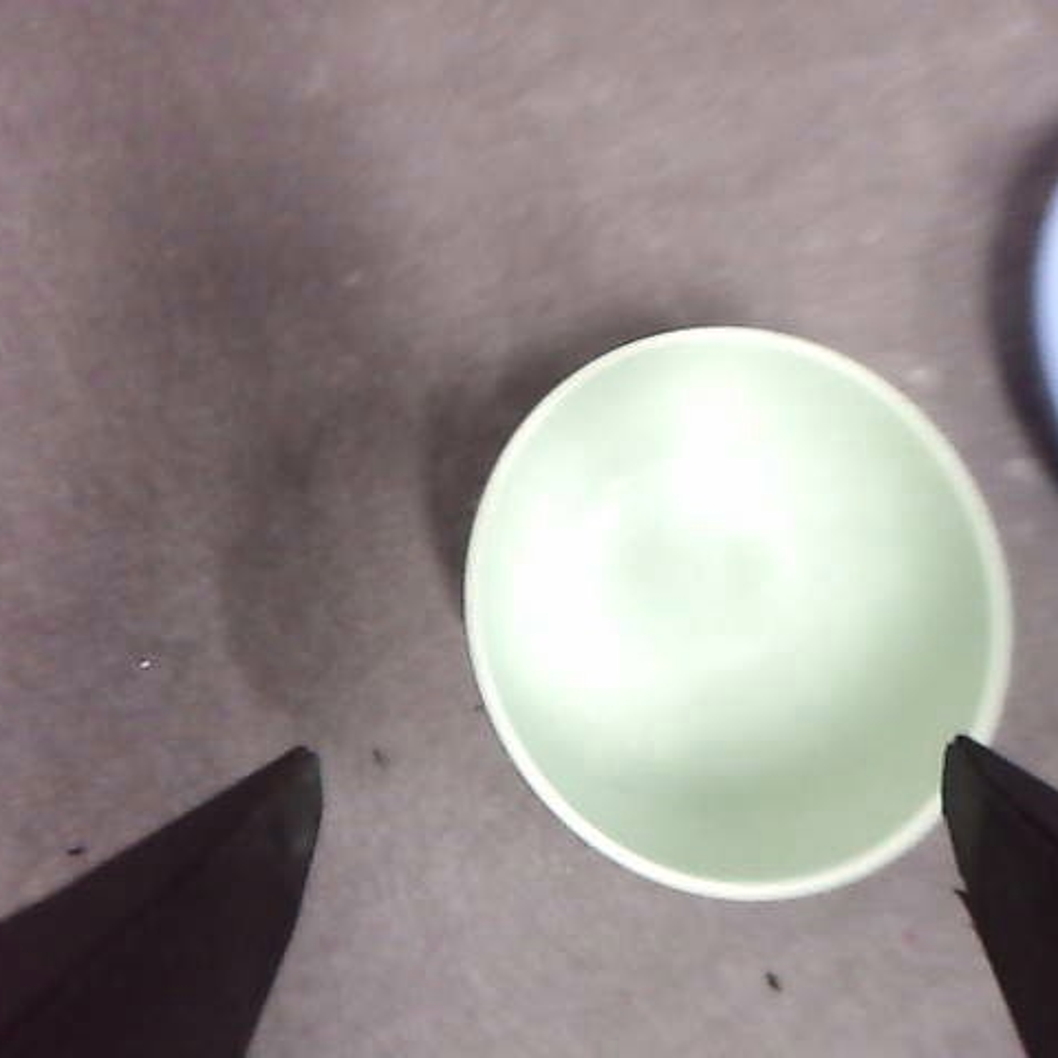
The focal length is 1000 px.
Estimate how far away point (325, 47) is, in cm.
30.3
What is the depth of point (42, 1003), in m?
0.07
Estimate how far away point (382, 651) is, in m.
0.27
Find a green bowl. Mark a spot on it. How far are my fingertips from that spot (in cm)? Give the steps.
Where the fingertips would meet: at (643, 770), depth ≈ 12.3 cm
Green bowl: at (739, 607), depth ≈ 29.7 cm
Ahead = object depth − fingertip depth = 29.7 − 12.3 = 17.4 cm
Right of the fingertips ≈ 3.0 cm
Down from the fingertips ≈ -0.7 cm
Distance = √(ahead² + right² + down²) = √(17.4² + 3.0² + (-0.7)²) = 17.7 cm
